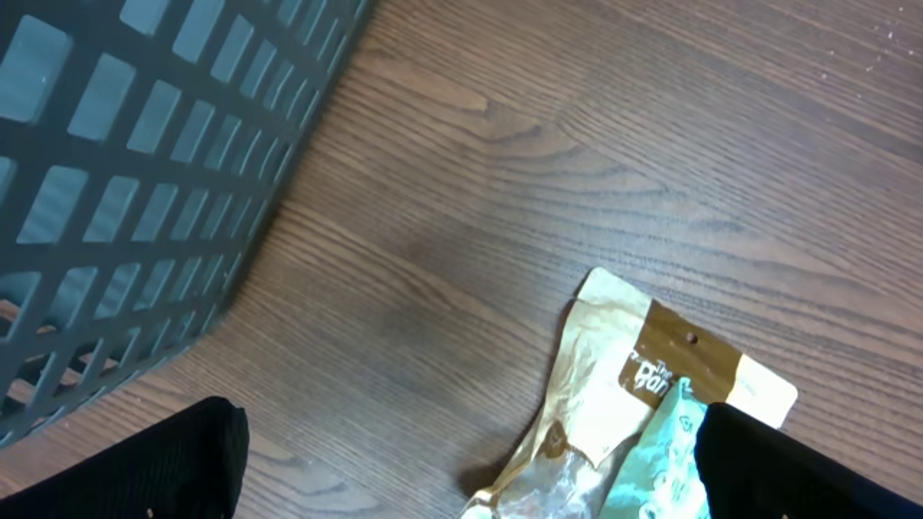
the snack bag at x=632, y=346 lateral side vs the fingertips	right
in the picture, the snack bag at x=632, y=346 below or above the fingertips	above
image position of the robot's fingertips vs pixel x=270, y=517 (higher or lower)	higher
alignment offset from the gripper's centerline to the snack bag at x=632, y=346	right by 11 cm / down by 11 cm
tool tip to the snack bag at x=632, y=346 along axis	18 cm
